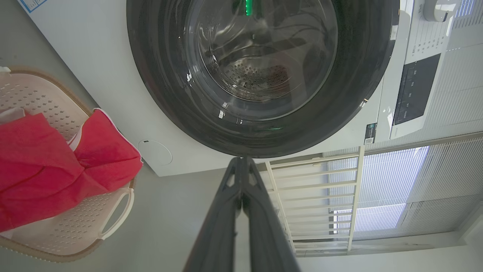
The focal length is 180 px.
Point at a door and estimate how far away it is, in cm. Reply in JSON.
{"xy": [170, 98], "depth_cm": 38.4}
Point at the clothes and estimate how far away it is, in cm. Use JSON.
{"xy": [45, 158], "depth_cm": 24.2}
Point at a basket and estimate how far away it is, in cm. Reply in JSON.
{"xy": [75, 215], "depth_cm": 32.3}
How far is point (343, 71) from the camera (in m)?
0.33
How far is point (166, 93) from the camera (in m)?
0.38
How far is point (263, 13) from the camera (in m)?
0.34
